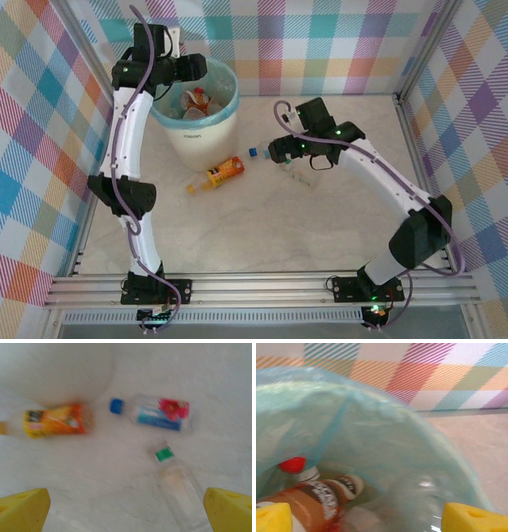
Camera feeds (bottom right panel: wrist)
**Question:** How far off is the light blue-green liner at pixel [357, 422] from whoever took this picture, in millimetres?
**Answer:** approx. 227 mm

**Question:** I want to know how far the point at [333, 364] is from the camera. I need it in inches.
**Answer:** approx. 15.2 in

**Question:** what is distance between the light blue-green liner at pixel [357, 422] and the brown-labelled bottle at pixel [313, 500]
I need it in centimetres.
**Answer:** approx. 8.9 cm

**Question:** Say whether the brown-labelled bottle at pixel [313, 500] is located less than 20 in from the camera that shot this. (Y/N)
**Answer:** Y

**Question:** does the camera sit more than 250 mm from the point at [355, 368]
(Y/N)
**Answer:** Y

